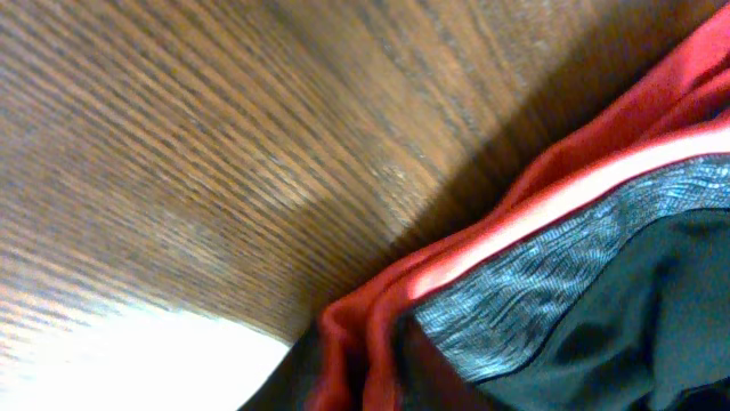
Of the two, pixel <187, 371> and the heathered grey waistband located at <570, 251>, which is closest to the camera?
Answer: pixel <187, 371>
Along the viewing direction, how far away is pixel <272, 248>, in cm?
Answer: 8.1 cm
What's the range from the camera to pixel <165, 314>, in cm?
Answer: 7.6 cm
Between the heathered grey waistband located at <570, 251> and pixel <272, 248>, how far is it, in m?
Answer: 0.084 m
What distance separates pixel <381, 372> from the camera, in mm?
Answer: 79 mm
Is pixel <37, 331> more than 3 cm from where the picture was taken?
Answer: yes
